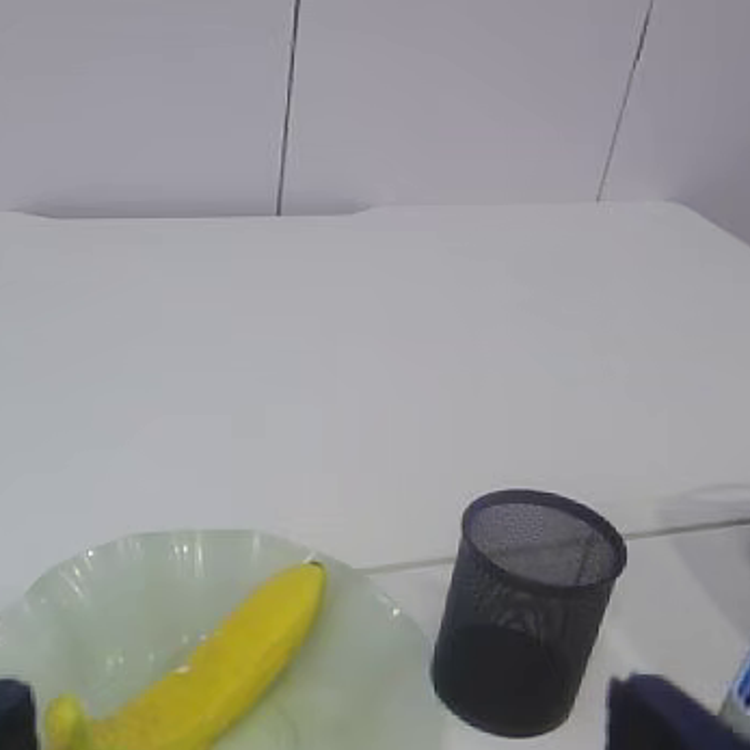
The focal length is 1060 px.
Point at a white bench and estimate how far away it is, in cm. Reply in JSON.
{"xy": [152, 379], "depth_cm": 83.0}
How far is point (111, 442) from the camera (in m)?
0.75
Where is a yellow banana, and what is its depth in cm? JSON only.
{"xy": [219, 658], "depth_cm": 52.7}
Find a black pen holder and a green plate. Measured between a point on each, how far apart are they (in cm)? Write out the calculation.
Black pen holder: at (528, 612), depth ≈ 51.3 cm
Green plate: at (344, 735), depth ≈ 53.9 cm
Offset across the image ≈ 11.0 cm
Depth offset = 53.9 - 51.3 = 2.6 cm
Straight-line distance = sqrt(offset across the image^2 + depth offset^2) = sqrt(11.0^2 + 2.6^2) = 11.3 cm
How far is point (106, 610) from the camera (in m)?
0.56
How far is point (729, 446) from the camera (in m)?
0.83
